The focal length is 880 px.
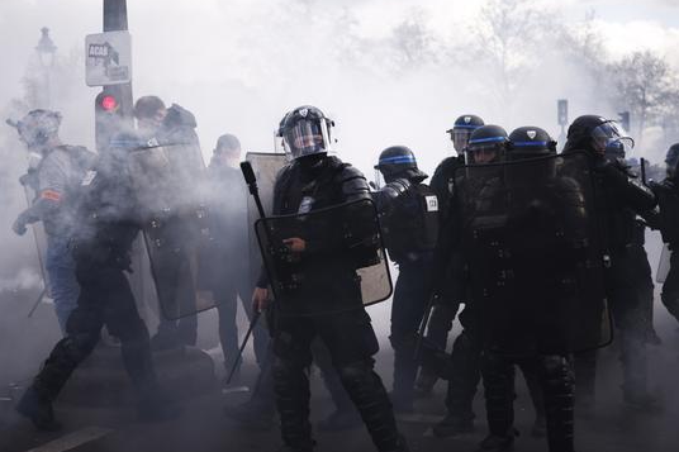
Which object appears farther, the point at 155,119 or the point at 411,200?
the point at 155,119

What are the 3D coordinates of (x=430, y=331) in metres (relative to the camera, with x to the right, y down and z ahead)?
(0.63, 0.73, 6.16)

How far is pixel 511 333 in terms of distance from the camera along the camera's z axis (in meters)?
4.25

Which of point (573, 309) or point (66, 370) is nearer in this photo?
point (573, 309)

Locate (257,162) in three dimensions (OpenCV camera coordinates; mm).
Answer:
(-520, -403, 5613)

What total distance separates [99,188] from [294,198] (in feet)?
5.17

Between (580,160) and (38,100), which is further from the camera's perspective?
(38,100)

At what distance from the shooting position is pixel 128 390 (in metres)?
5.89

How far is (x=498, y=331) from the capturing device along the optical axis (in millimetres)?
4284

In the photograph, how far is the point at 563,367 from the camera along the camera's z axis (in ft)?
13.7

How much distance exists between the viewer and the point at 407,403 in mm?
5570

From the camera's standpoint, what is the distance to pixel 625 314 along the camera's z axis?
219 inches

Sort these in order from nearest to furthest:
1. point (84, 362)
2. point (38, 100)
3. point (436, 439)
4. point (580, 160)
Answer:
point (580, 160) < point (436, 439) < point (84, 362) < point (38, 100)

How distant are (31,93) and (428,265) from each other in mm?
12850

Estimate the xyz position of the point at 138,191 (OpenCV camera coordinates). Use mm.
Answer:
(-1245, -212, 5454)

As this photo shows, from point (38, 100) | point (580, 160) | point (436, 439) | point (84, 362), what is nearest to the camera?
point (580, 160)

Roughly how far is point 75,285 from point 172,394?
1.43 meters

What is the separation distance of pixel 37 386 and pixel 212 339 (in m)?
3.10

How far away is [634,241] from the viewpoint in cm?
580

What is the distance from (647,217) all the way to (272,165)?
235 centimetres

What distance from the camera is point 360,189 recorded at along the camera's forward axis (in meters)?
4.30

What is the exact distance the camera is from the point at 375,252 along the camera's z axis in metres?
4.27

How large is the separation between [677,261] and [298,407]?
374 cm
